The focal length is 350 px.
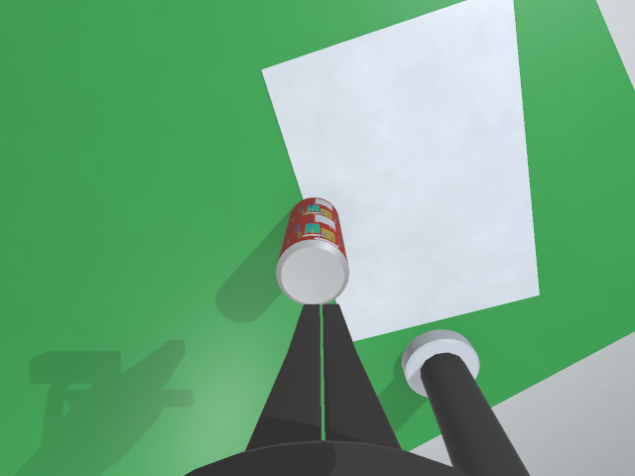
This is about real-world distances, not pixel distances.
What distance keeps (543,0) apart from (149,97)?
368 millimetres

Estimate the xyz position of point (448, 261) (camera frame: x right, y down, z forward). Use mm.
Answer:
(148, 26, 388)

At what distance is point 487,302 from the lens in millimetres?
407

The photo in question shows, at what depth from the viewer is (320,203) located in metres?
0.34

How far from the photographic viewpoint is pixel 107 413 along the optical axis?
468mm

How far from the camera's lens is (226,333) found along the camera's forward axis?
42.4 centimetres

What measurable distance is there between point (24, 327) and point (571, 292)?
2.154ft

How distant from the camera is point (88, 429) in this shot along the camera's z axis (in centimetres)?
47.8

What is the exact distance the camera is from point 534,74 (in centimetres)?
32.4

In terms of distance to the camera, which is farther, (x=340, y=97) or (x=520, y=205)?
(x=520, y=205)

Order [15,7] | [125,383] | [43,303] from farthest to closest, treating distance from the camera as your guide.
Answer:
[125,383] > [43,303] > [15,7]

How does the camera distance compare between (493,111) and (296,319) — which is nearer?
(493,111)

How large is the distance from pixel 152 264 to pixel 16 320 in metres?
0.19

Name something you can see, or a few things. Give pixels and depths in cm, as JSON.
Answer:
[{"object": "can", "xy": [313, 254], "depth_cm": 24.0}]

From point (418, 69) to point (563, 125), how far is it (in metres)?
0.16

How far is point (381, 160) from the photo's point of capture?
35.0 centimetres

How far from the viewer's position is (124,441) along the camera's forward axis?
1.594 feet

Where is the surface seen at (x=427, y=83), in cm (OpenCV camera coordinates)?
(10.3, -14.5, 32.5)
